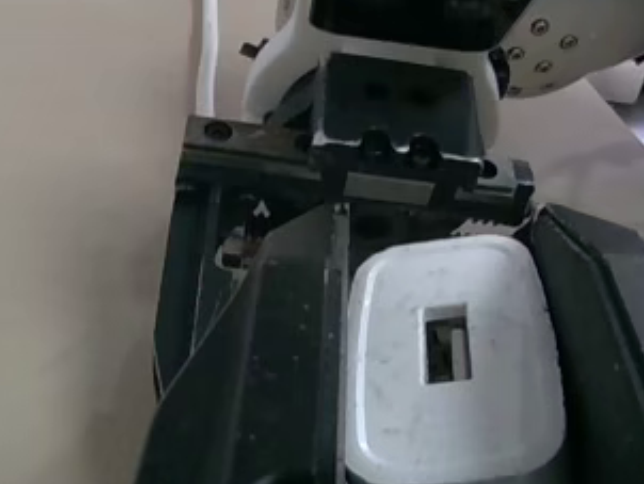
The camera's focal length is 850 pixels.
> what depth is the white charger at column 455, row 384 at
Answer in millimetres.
roughly 81 millimeters
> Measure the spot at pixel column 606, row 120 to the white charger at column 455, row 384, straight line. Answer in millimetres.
roughly 297 millimeters
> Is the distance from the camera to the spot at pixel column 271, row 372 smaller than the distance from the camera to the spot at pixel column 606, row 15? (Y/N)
Y
